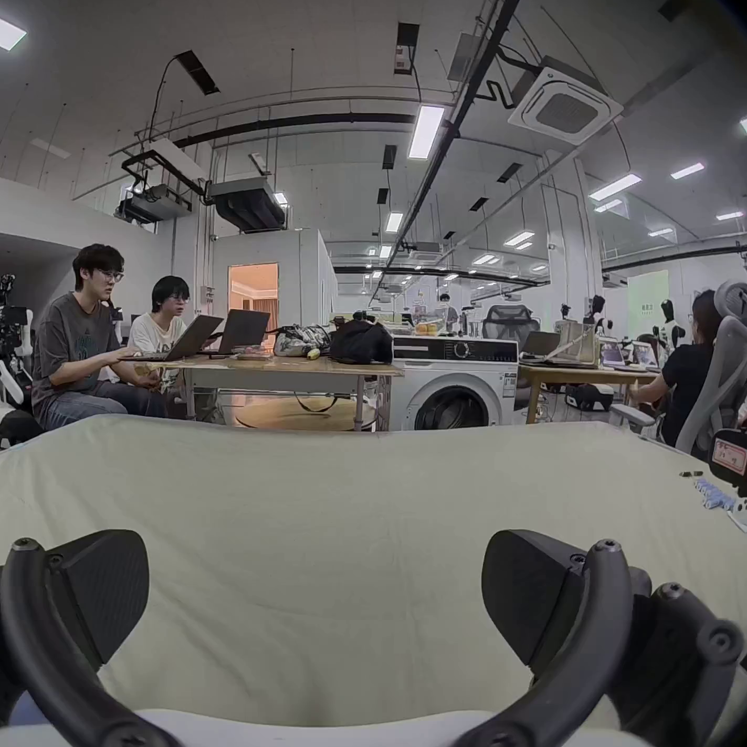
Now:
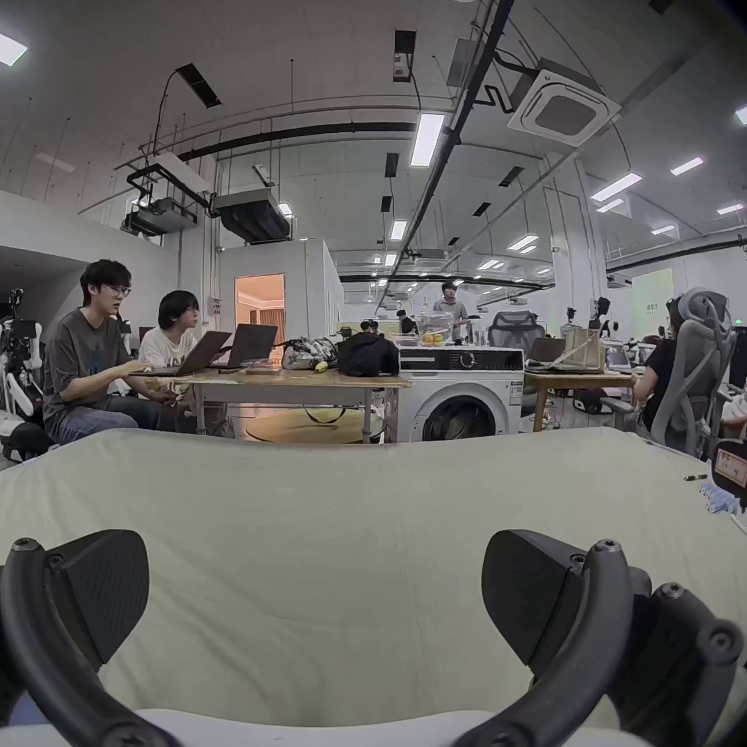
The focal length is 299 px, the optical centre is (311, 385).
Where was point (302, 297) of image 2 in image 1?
[295, 288]
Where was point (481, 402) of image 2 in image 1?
[474, 393]
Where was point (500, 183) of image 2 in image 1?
[498, 179]
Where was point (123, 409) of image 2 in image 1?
[112, 395]
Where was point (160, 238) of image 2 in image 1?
[154, 225]
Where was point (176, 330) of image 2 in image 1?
[163, 314]
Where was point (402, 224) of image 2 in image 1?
[398, 217]
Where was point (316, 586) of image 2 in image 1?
[305, 575]
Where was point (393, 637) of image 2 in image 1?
[387, 629]
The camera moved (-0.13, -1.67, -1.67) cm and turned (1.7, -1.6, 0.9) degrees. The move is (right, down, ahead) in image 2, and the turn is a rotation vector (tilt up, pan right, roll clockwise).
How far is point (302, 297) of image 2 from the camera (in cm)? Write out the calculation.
In image 1: (295, 288)
Lens distortion: small
Corrected for the turn = (295, 288) rotated by (-1.7, 1.6, -0.9) degrees = (302, 298)
Parallax in y = 298 - 297 = 1 px, too small to triangulate
Depth ≈ 608.1 cm
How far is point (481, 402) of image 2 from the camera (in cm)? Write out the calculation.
In image 1: (474, 393)
Lens distortion: too large to triangulate
Depth ≈ 115.9 cm
